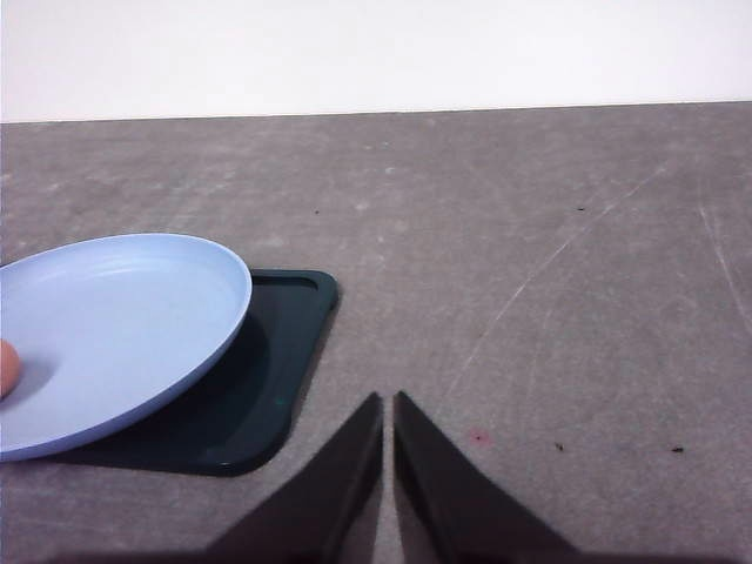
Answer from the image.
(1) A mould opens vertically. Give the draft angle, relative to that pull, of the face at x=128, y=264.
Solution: 59°
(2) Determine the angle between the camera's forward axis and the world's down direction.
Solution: 56°
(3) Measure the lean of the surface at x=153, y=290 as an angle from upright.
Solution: 83°
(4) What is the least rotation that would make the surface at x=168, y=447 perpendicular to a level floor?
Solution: 87°
